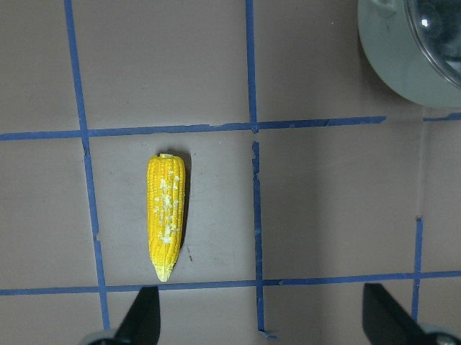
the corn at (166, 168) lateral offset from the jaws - 10.1cm left
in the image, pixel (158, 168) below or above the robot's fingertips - above
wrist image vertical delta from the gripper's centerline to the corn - 3.3cm up
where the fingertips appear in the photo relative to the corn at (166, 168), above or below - below
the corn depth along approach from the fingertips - 28.1cm
